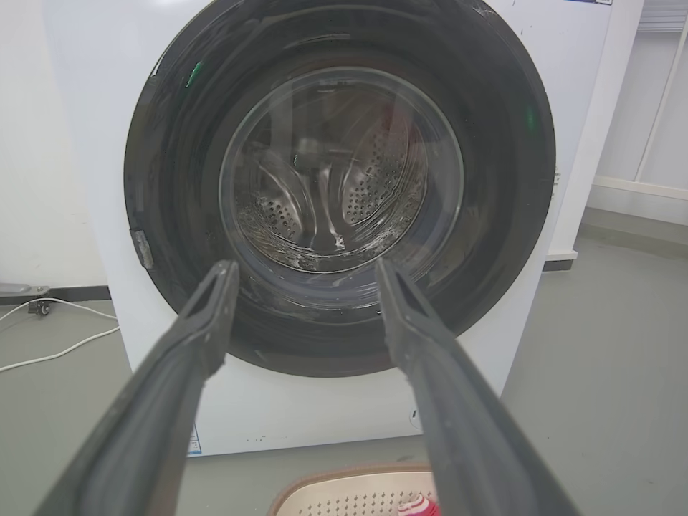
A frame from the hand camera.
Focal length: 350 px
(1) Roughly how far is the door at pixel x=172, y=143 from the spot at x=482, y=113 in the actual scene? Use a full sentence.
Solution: The estimated distance from the spot at x=482, y=113 to the door at pixel x=172, y=143 is 0.333 m.
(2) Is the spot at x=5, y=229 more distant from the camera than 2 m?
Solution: nope
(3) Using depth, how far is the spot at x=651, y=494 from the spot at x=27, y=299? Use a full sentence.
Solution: Going straight from the spot at x=651, y=494 to the spot at x=27, y=299 covers 1.581 m.
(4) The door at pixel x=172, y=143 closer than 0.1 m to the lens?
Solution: nope
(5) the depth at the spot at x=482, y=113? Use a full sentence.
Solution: The spot at x=482, y=113 sits 0.392 m from the camera.
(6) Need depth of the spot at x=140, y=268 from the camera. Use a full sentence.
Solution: The range from the camera to the spot at x=140, y=268 is 0.426 m.
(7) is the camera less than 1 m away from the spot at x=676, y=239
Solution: nope
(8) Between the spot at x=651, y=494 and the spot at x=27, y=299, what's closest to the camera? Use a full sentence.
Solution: Between the spot at x=651, y=494 and the spot at x=27, y=299, the one more in the foreground is the spot at x=651, y=494.
